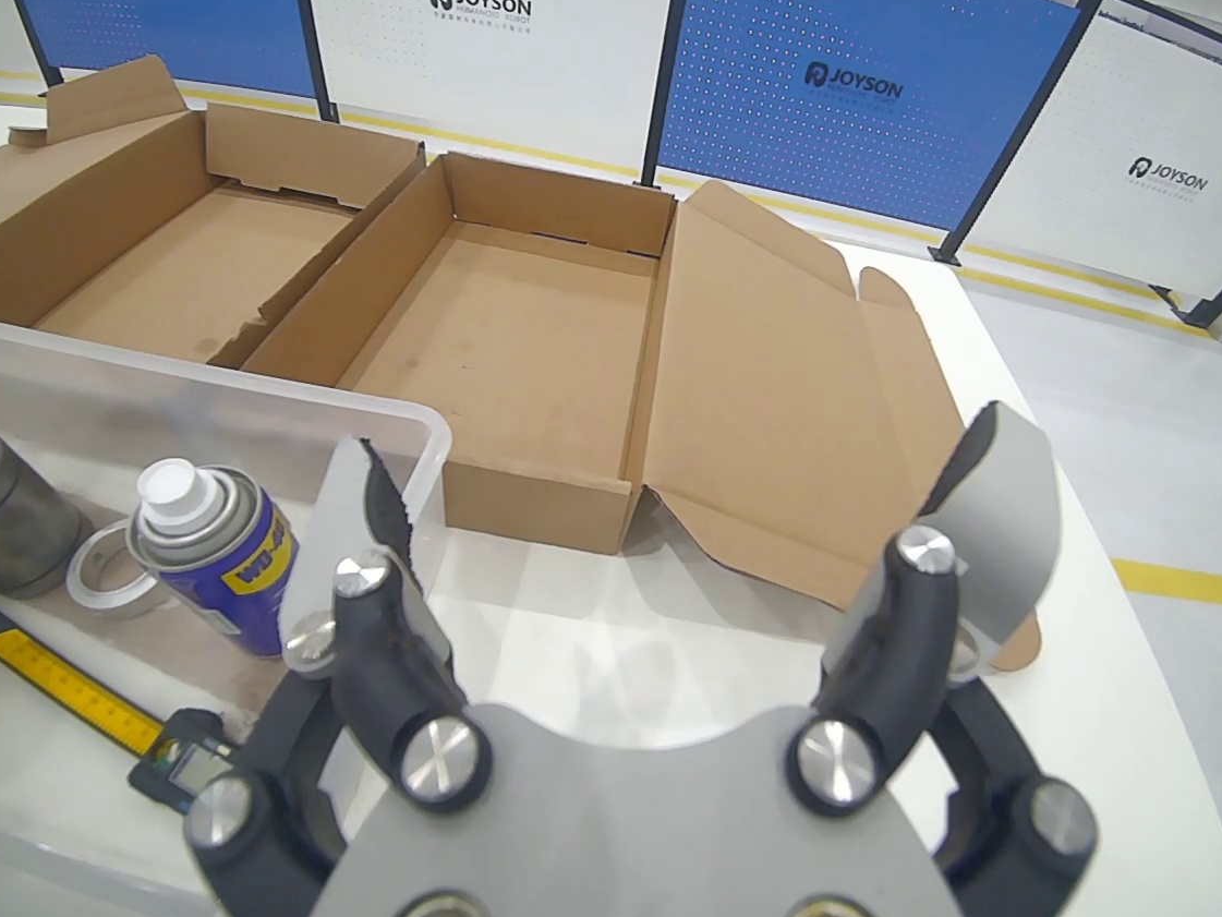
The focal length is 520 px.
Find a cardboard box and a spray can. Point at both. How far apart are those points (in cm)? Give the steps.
Cardboard box: at (599, 341), depth ≈ 41.4 cm
Spray can: at (206, 529), depth ≈ 16.8 cm
Gap in the image plane ≈ 14.5 cm
Depth gap = 41.4 - 16.8 = 24.6 cm
Total distance = √(gap in the image plane² + depth gap²) = √(14.5² + 24.6²) = 28.6 cm
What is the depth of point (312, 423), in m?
0.231
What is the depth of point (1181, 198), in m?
2.110
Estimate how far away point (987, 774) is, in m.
0.069
